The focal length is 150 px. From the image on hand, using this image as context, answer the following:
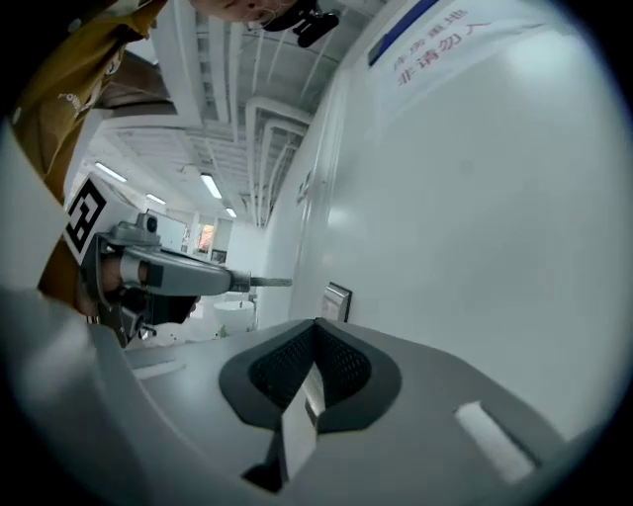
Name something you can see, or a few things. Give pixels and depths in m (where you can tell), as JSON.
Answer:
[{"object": "key", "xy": [264, 283]}, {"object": "lock plate", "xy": [338, 300], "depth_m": 0.235}]

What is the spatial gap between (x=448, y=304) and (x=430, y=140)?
190mm

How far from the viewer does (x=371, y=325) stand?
0.174 m

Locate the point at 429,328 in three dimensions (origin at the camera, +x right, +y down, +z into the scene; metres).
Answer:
(0.102, 0.071, 0.107)

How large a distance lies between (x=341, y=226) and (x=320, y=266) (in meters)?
0.110

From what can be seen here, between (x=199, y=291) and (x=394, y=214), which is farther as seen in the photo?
(x=394, y=214)

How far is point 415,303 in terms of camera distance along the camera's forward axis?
0.128 m

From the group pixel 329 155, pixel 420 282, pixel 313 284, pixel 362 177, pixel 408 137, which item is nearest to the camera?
pixel 420 282

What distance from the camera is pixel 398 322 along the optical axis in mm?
140

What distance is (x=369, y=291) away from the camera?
19.5cm

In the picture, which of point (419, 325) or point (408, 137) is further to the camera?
point (408, 137)

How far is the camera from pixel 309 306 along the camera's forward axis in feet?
1.207

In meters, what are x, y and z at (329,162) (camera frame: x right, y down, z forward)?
(0.040, -0.282, 0.440)

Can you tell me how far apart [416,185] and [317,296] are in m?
0.290

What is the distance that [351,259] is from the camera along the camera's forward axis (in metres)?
0.252

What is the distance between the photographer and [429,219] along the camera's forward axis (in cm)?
13.3

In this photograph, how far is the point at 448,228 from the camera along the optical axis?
0.112 m

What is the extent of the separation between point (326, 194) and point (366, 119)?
9.16 inches
